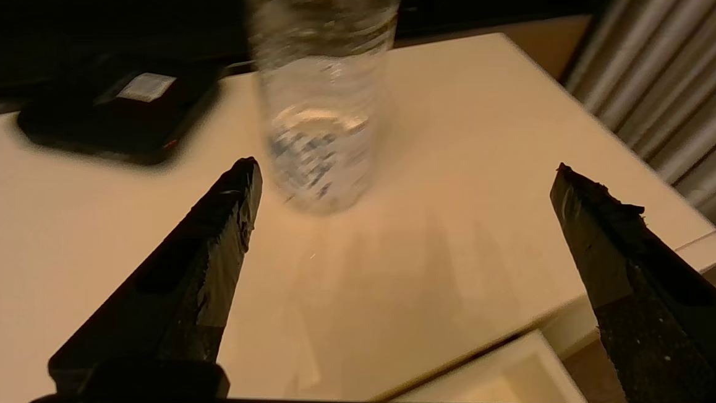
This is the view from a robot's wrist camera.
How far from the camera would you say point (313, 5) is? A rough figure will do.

Looks like 17 cm.

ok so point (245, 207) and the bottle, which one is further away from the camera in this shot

The bottle is further away.

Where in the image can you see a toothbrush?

No toothbrush in view, so I can't say.

